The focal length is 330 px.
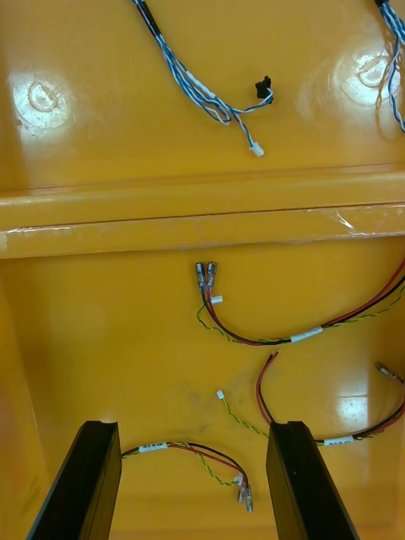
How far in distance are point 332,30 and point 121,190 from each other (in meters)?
0.160

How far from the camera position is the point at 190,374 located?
0.841ft

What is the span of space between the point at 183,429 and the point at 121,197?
0.199m

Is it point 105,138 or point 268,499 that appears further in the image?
point 268,499

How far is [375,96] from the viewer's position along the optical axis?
20.5cm

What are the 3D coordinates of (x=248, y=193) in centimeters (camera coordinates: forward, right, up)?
(16.0, 2.6, 3.7)

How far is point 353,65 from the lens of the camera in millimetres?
201

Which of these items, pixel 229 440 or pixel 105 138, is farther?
pixel 229 440

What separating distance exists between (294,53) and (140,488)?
0.348m

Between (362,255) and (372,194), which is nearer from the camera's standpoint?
(372,194)

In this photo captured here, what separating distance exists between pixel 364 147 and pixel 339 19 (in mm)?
75

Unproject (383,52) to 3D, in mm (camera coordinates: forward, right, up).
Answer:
(199, 114, 131)

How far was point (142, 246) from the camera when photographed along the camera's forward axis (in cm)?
16.7

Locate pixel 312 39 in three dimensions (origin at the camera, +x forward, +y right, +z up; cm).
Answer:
(19.7, 7.0, 13.8)

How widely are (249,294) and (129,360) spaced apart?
10.4 centimetres

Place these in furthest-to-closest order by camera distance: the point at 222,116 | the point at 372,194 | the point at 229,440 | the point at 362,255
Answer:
the point at 229,440 → the point at 362,255 → the point at 222,116 → the point at 372,194

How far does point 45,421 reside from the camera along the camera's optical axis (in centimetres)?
27.0

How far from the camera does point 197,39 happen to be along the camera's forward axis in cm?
19.8

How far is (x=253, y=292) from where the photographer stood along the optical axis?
0.783ft

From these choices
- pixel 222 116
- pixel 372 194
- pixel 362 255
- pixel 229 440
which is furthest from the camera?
pixel 229 440

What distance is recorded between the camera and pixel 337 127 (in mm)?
210

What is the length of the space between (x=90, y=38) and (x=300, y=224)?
168 mm

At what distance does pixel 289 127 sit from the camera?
0.210 meters
